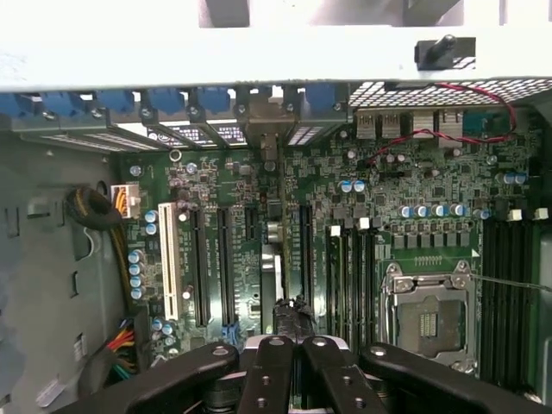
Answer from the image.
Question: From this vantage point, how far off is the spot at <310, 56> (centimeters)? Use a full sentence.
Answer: Along the camera's viewing axis, the spot at <310, 56> is 10.3 centimeters out.

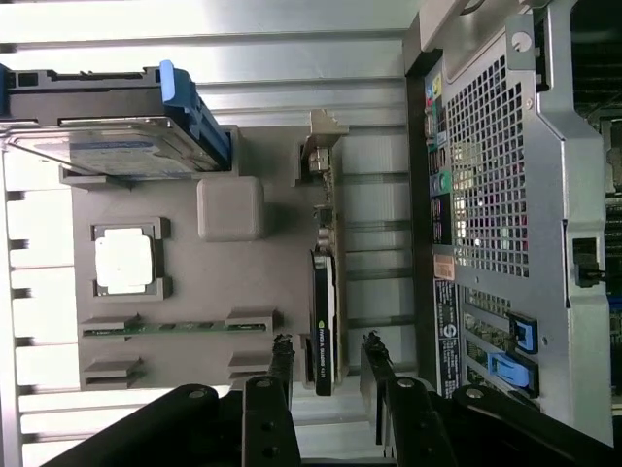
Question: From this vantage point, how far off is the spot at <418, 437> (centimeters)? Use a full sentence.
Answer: Along the camera's viewing axis, the spot at <418, 437> is 8.0 centimeters out.

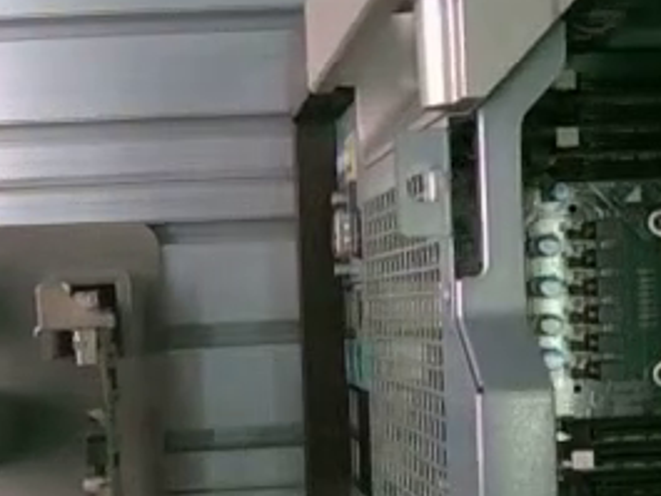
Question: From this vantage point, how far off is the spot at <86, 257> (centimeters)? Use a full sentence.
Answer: Along the camera's viewing axis, the spot at <86, 257> is 36.2 centimeters out.

